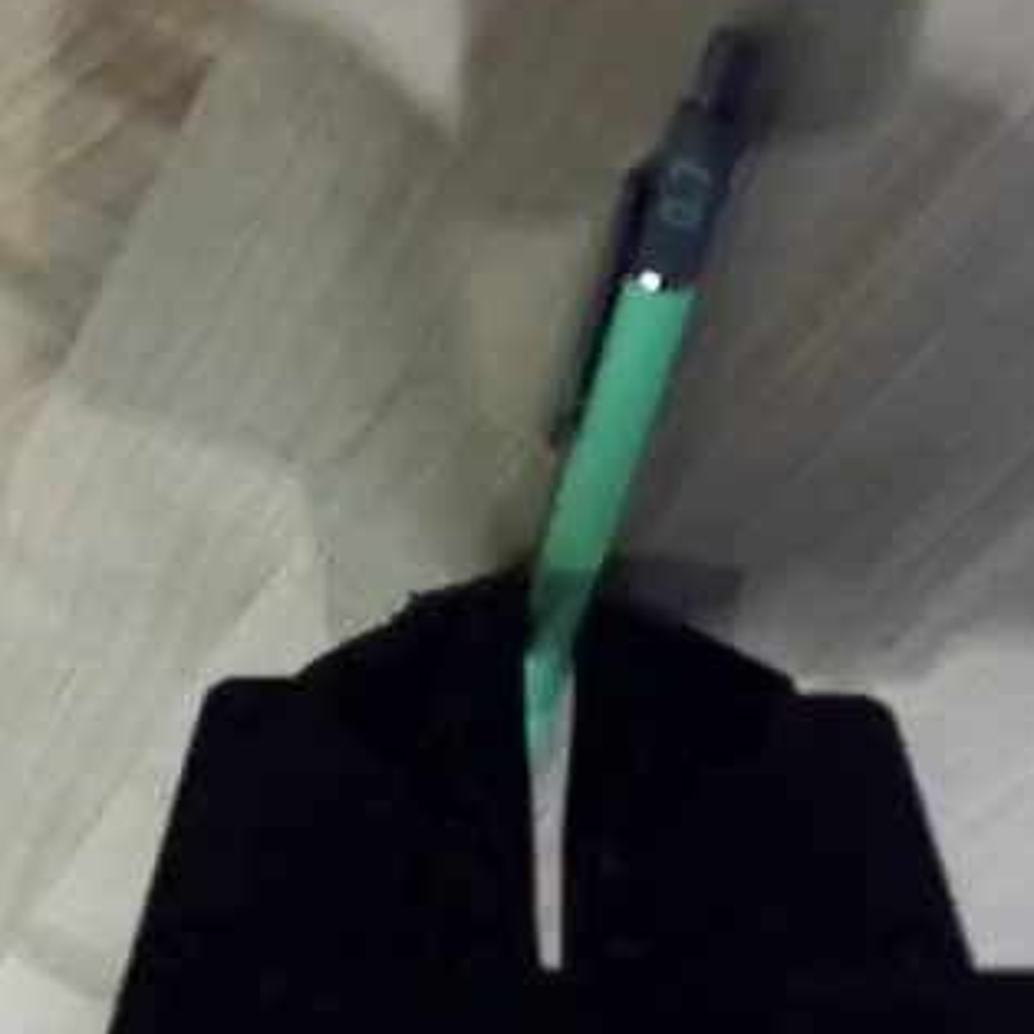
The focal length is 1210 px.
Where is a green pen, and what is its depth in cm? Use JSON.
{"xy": [673, 199], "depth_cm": 15.7}
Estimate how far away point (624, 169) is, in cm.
16.4
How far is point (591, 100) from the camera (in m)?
0.159
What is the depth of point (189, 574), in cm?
20.7
